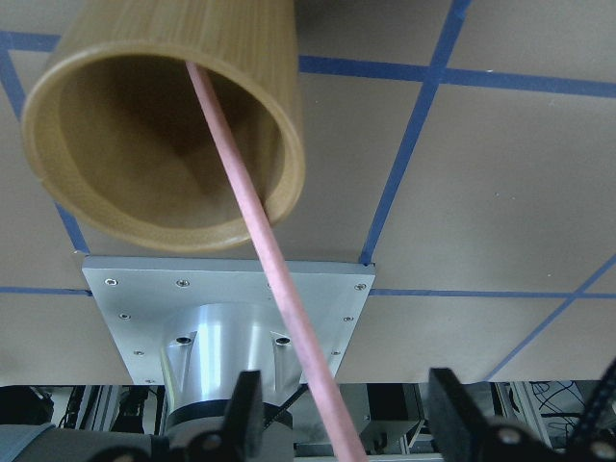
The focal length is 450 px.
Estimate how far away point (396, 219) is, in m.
0.356
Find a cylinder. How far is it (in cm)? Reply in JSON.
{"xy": [120, 148], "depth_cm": 17.2}
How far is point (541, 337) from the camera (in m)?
0.538
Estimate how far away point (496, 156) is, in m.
0.309
